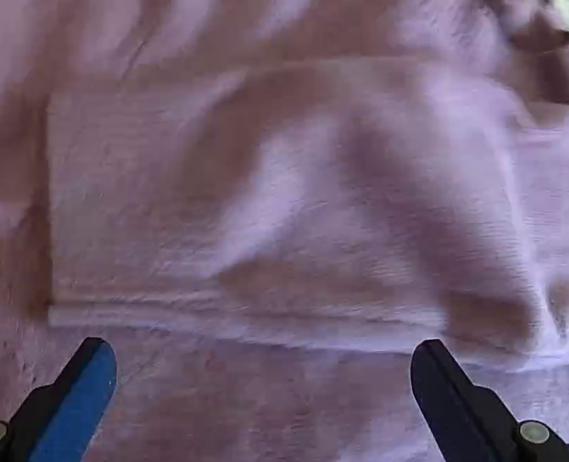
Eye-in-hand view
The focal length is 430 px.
Question: Estimate the camera's range to the spot at (514, 348). I need it in cm.
Answer: ~15.0 cm

Question: In terms of depth, which comes first from the camera: the spot at (83, 267) or the spot at (298, 216)?
Answer: the spot at (83, 267)

Question: For this image, determine the depth of the spot at (242, 249). I need it in cm.
Answer: ~13.6 cm

